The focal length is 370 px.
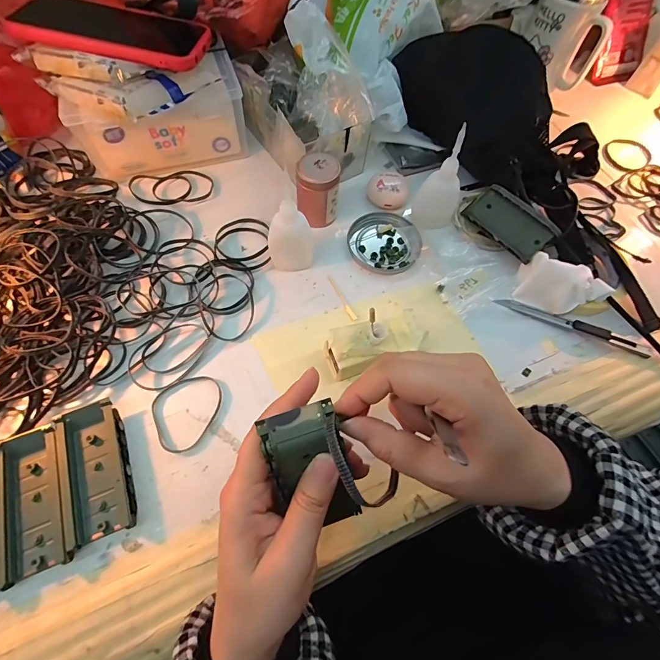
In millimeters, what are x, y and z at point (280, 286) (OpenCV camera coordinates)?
(-50, -45, 372)

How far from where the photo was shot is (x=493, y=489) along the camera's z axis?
187mm

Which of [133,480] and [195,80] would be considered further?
[195,80]

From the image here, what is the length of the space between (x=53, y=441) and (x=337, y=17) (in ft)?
1.74

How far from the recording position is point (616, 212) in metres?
0.44

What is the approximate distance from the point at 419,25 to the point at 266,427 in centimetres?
51.5

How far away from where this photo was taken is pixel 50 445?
0.928ft

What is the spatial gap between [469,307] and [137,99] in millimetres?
365

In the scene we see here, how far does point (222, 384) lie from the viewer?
32.4 centimetres

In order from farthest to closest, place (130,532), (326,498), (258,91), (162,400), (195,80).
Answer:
(258,91) > (195,80) > (162,400) > (130,532) > (326,498)

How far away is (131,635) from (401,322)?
0.963 feet

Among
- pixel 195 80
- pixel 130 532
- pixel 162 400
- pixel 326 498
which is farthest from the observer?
pixel 195 80

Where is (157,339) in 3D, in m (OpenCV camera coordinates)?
(-0.157, 0.009, 0.331)

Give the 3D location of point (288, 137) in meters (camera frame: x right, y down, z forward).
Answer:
(-0.044, -0.207, 0.389)

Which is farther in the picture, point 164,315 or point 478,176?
point 478,176

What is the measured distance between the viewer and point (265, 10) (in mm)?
405

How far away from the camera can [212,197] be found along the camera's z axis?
1.397ft

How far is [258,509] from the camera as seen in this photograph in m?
0.20

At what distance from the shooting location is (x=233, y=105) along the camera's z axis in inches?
15.89

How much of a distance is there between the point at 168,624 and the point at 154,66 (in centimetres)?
44.9

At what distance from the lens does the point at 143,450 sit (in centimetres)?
29.9

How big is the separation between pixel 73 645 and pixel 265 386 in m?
0.21

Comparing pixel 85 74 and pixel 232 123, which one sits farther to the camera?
pixel 232 123
